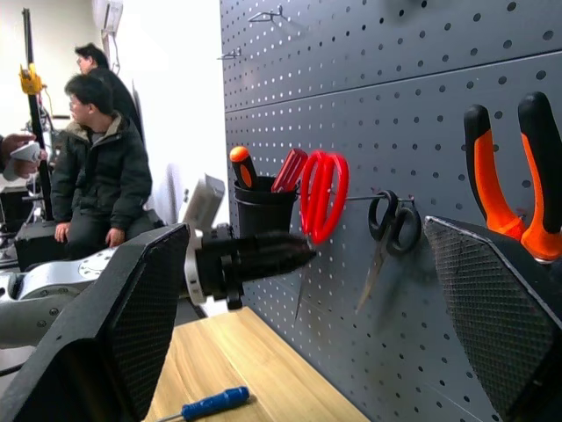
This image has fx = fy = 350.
- Estimate the true distance between the small black scissors located at 391,224 and pixel 322,192.
- ~0.083 m
- Which has the larger depth value, the small black scissors located at 391,224 or pixel 348,303?
- I'd go with pixel 348,303.
- Please estimate how far pixel 416,136 lies from pixel 439,343.
- Close to 0.194 m.
- how far away is pixel 389,82 from pixel 348,303
- They're about 0.264 m apart.
